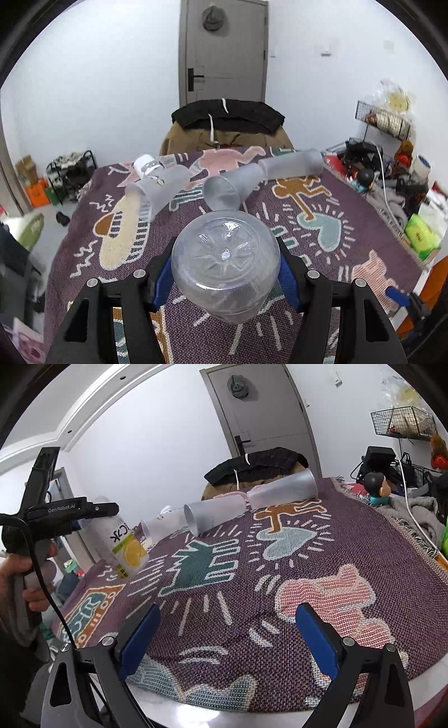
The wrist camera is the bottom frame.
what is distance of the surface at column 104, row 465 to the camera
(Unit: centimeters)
Its depth is about 176.5 cm.
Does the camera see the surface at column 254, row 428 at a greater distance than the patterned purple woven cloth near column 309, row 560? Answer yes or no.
Yes.
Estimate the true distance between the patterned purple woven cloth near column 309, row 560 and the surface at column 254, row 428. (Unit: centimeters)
Estimated: 170.1 cm.
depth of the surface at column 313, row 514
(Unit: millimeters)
Maybe 327 mm.
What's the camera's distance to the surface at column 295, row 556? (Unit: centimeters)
It's roughly 23.2 cm from the lens.
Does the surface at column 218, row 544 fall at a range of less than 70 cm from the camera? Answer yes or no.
Yes.
